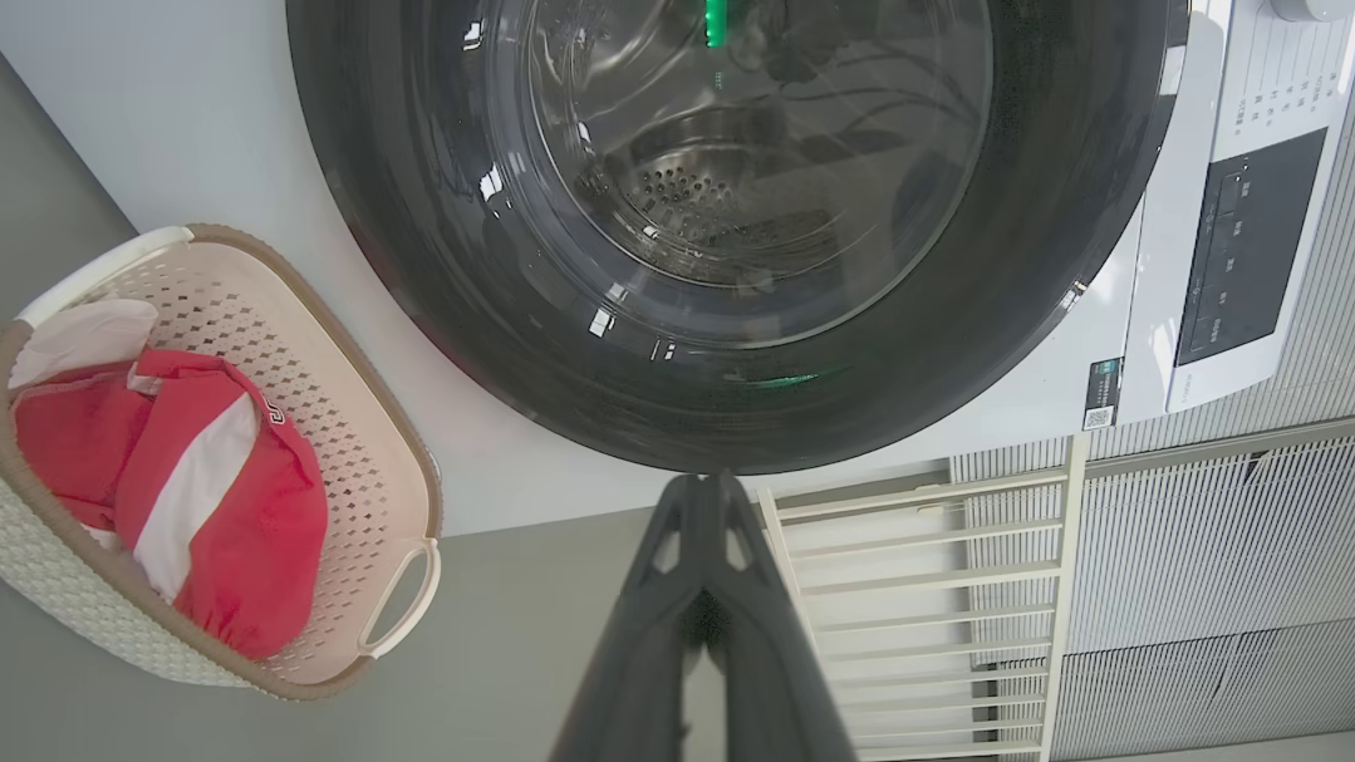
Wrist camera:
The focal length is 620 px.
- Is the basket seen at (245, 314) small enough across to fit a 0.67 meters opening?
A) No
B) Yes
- B)
